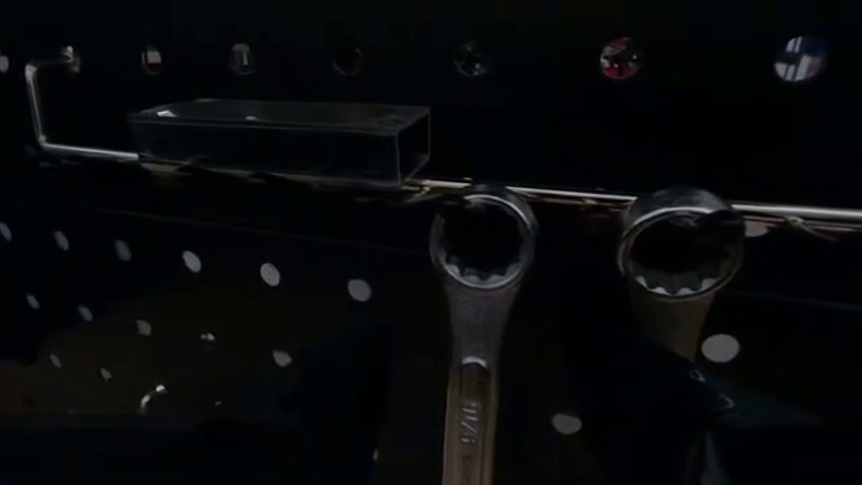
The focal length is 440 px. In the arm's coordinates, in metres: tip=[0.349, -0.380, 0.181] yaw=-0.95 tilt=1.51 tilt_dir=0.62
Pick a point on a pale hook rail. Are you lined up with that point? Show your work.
Pale hook rail: at (566, 197)
Spot straight below the gripper: (477, 318)
Offset right in the picture ~ 0.018 m
Offset up in the picture ~ -0.004 m
Picture right, in the arm's axes = (cos(yaw), sin(yaw)) = (cos(-0.95), sin(-0.95)) = (0.582, -0.813)
Picture up, in the arm's axes = (-sin(yaw), cos(yaw)) = (0.813, 0.582)
Move = offset right * picture right + offset up * picture up = 0.018 * (0.582, -0.813) + (-0.004) * (0.813, 0.582) = (0.007, -0.017) m
New position = tip + move = (0.349, -0.380) + (0.007, -0.017) = (0.356, -0.397) m
Distance to move = sqrt(0.007**2 + (-0.017)**2) = 0.018 m
Lined up (within 0.02 m)? 0.018 < 0.02, so yes
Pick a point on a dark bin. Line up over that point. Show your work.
Dark bin: at (276, 135)
Spot straight below the gripper: (477, 318)
Offset right in the picture ~ -0.042 m
Offset up in the picture ~ 0.002 m
Picture right, in the arm's axes = (cos(yaw), sin(yaw)) = (cos(-0.95), sin(-0.95)) = (0.582, -0.813)
Picture up, in the arm's axes = (-sin(yaw), cos(yaw)) = (0.813, 0.582)
Move = offset right * picture right + offset up * picture up = -0.042 * (0.582, -0.813) + 0.002 * (0.813, 0.582) = (-0.023, 0.035) m
New position = tip + move = (0.349, -0.380) + (-0.023, 0.035) = (0.326, -0.345) m
Distance to move = sqrt((-0.023)**2 + 0.035**2) = 0.042 m
Already lined up (within 0.02 m)? 0.042 >= 0.02, so no
